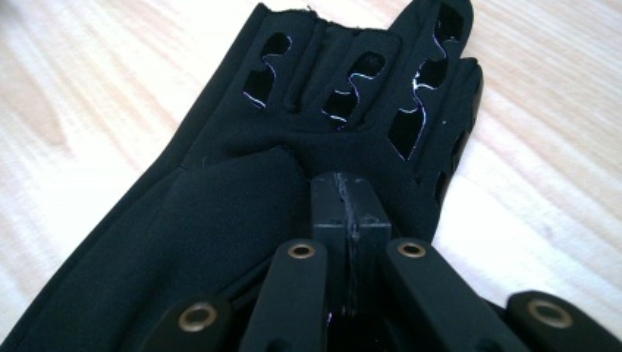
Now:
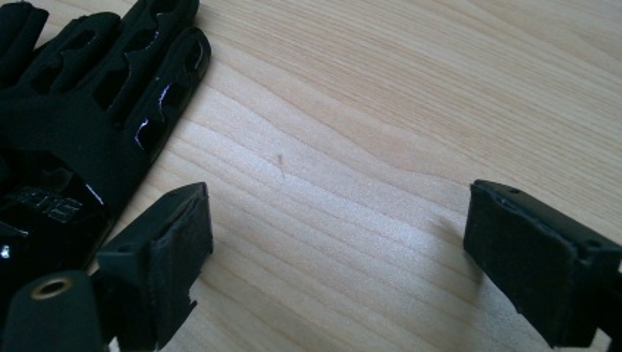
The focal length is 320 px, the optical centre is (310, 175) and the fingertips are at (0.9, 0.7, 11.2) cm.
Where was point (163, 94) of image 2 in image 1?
[453, 143]
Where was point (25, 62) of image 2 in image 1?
[304, 81]
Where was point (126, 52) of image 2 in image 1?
[417, 86]
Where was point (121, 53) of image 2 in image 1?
[410, 87]
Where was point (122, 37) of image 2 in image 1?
[402, 65]
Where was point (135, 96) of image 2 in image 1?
[425, 142]
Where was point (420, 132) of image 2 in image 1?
out of view
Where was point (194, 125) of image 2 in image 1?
[463, 178]
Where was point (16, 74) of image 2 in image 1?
[301, 94]
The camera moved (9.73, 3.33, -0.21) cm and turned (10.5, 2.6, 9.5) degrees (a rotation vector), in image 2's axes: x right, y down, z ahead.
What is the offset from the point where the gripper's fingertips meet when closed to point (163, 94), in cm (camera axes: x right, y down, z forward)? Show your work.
Match in image 1: (453, 143)
Lens distortion: small
Without the rotation = (453, 143) rotated by (-10.5, -2.6, -9.5) degrees = (433, 180)
Shift in x = 433 - 163 = 270 px
Pixels from centre = 433 - 310 = 123 px
Depth = (focal length · move right - pixels from centre · move ahead) / shift = (320 · 9.73 - 123 · (-0.21)) / 270 = (3113.6 - (-25.83)) / 270 = 3139.43 / 270 = 11.6 cm
Right of the camera = (x - centre x) · depth / focal length = (163 - 310) · 11.6 / 320 = -5.3 cm
Down from the camera = (y - centre y) · depth / focal length = (94 - 175) · 11.6 / 320 = -2.9 cm
Offset = (right, down, depth) - fingertips = (-5.3, -2.9, 11.6) - (0.9, 0.7, 11.2) = (-6.2, -3.6, 0.4) cm
Between the fingers? no
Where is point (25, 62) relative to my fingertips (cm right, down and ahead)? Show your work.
Match in image 1: (304, 81)
Lens distortion: small
Without the rotation = (304, 81) rotated by (-10.5, -2.6, -9.5) degrees = (280, 145)
Shift in x = 280 - 25 = 255 px
Pixels from centre = 280 - 310 = -30 px
Depth = (focal length · move right - pixels from centre · move ahead) / shift = (320 · 9.73 - (-30) · (-0.21)) / 255 = (3113.6 - 6.3) / 255 = 3107.3 / 255 = 12.2 cm
Right of the camera ≈ -11.0 cm
Down from the camera ≈ -4.4 cm
Offset = (right, down, depth) - fingertips = (-11.0, -4.4, 12.2) - (0.9, 0.7, 11.2) = (-11.9, -5.1, 1.0) cm
Between the fingers? no
